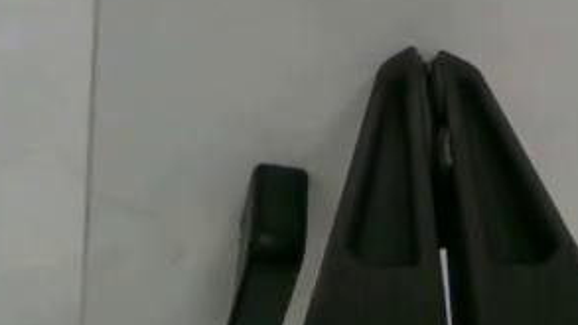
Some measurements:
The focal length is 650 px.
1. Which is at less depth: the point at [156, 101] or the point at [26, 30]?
The point at [156, 101]
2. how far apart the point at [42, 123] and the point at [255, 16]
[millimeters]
Approximately 1098 millimeters
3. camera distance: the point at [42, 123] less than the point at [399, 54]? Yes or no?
No
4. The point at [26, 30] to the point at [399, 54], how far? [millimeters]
Approximately 1362 millimeters
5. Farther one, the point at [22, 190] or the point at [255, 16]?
The point at [22, 190]
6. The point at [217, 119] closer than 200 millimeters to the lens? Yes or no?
Yes
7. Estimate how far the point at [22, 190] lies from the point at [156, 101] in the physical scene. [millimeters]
Approximately 967 millimeters
